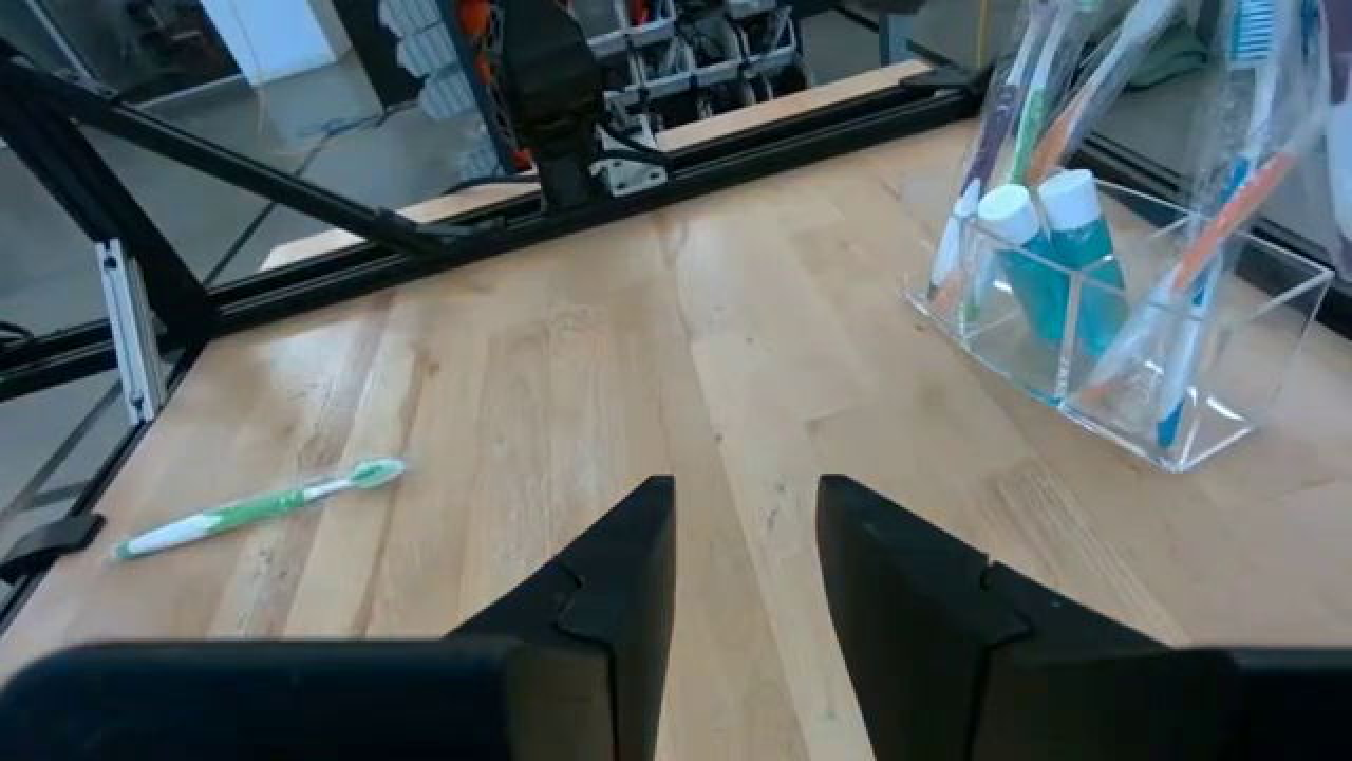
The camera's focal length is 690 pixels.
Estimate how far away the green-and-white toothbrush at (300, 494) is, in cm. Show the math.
Real size ~ 18.7 cm
Edges: (113, 552), (404, 463)
Apparent size = sqrt((404 - 113)**2 + (552 - 463)**2) = 304 px
Depth = focal length * real size / apparent size = 690 * 18.7 / 304 = 42.4 cm
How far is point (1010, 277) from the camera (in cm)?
33.2
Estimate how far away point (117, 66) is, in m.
3.82
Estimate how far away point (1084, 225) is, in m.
0.31
